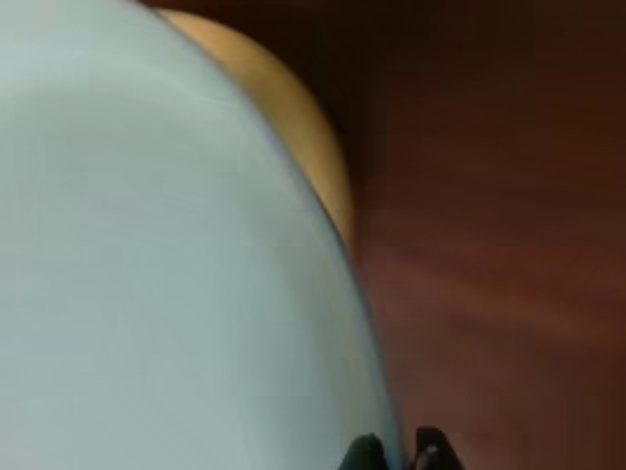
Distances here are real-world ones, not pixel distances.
The point at (x=529, y=131) lies at a distance from the point at (x=459, y=8) of about 75 mm.
The straight-line distance between the point at (x=371, y=194) and the point at (x=392, y=152) is 24 mm.
From the lens, the point at (x=392, y=152) is about 387 mm away.
The picture puts the point at (x=529, y=131) at a depth of 374 mm.
Along the camera's viewing axis, the point at (x=524, y=380) is 367 mm out.
The camera is separated from the point at (x=417, y=177) by 383 mm.
The picture puts the point at (x=459, y=8) at a depth of 385 mm.
